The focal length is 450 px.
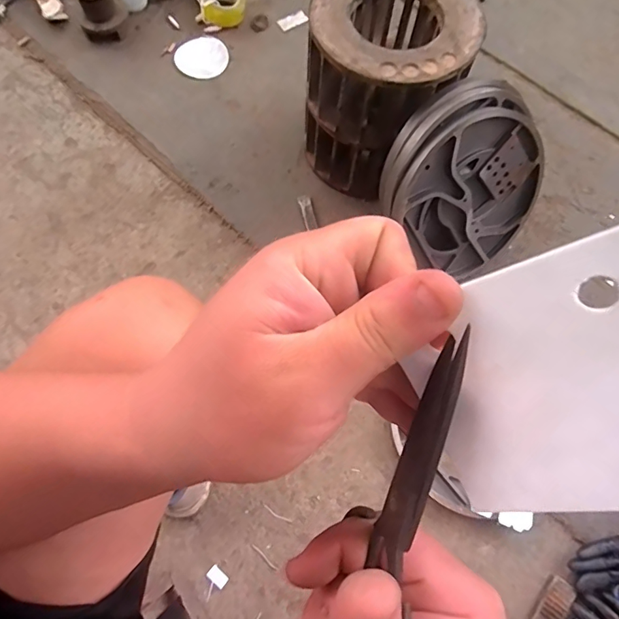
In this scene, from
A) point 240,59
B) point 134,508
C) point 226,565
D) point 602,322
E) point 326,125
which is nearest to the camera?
point 602,322

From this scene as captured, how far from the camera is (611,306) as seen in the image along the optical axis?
0.14 m

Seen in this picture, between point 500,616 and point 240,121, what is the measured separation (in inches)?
43.48

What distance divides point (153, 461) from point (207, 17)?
1294mm

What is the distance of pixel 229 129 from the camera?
3.567 feet

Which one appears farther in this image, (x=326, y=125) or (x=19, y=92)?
(x=19, y=92)

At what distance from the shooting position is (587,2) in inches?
51.64

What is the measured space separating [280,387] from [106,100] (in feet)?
3.92

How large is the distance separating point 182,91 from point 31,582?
1088mm

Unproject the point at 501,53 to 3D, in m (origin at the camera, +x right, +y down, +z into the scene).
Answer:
(0.505, -0.673, 1.209)

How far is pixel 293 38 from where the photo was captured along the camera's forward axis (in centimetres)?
118.0

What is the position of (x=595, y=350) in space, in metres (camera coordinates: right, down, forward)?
(0.088, 0.013, 0.143)

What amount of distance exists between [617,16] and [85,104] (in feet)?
4.78

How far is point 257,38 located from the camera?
3.855 feet

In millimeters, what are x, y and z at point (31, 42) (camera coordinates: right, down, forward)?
(-696, -669, 1121)

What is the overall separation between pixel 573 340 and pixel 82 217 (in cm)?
105.2

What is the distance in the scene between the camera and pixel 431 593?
0.19 m

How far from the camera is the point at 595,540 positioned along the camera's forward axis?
2.667 feet

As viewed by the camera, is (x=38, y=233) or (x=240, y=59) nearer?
(x=38, y=233)

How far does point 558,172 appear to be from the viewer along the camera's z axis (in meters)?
1.08

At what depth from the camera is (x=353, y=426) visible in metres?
0.86

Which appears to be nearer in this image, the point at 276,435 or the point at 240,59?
the point at 276,435

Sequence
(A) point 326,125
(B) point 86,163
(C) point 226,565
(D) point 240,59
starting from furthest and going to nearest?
(D) point 240,59
(B) point 86,163
(A) point 326,125
(C) point 226,565
